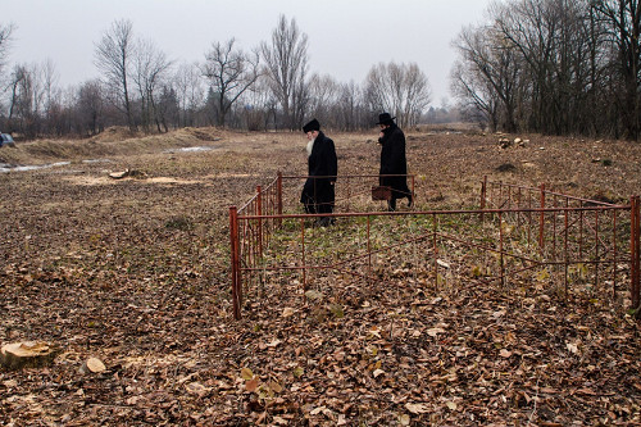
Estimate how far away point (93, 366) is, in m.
3.510
